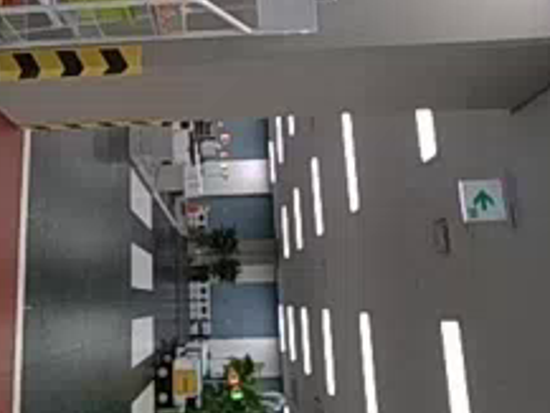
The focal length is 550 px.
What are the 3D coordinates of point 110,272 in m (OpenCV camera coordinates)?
(-1.631, 0.654, 5.279)

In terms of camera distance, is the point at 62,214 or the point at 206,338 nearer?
the point at 62,214

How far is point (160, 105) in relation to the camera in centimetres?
270.4

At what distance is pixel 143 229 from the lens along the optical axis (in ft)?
24.713

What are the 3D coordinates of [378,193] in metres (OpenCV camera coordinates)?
(1.012, -0.136, 5.835)

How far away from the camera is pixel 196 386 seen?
8.490 metres

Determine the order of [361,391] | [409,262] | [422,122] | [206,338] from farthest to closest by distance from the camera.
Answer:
[206,338] → [361,391] → [409,262] → [422,122]

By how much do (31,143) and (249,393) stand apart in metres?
7.109

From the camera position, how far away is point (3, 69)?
2.166m

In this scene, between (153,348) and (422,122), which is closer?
(422,122)

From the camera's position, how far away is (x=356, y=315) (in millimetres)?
7047

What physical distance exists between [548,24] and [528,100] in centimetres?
71.8

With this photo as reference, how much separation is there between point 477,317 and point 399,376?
1862 mm

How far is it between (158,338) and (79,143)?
205.37 inches

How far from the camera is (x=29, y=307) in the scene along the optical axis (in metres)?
3.018

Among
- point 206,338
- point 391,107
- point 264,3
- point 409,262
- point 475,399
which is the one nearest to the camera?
point 264,3

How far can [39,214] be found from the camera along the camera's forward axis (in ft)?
10.574

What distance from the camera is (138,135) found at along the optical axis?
691.1 cm

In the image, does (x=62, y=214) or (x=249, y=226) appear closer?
(x=62, y=214)

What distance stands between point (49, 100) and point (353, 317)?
5.398 m

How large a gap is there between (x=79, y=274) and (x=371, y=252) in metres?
3.265

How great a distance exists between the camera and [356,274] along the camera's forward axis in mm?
6964

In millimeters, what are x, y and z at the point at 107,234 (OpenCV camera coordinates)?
(-1647, 278, 5234)
